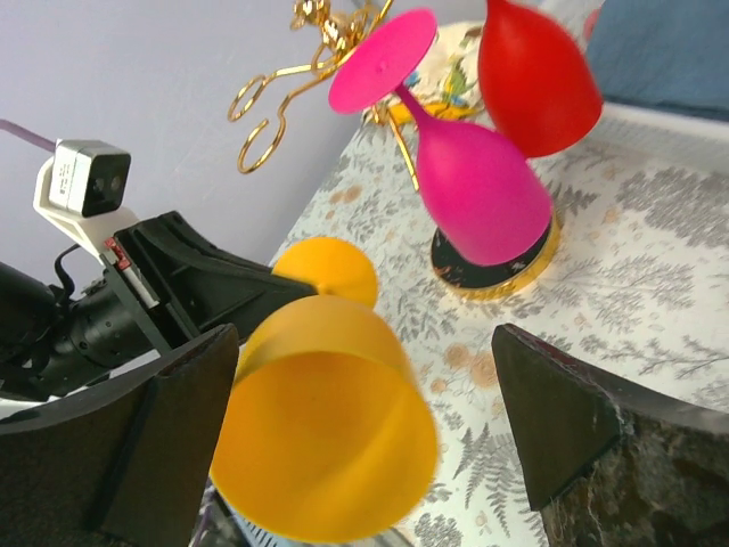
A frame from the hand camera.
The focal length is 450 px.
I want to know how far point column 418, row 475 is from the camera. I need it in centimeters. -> 16.8 centimeters.
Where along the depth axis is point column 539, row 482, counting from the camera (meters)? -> 0.112 meters.
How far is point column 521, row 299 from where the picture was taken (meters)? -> 0.474 meters.
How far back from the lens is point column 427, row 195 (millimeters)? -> 319 millimeters.
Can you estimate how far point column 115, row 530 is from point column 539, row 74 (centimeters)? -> 34.4 centimeters.
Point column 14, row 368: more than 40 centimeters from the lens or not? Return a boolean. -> False
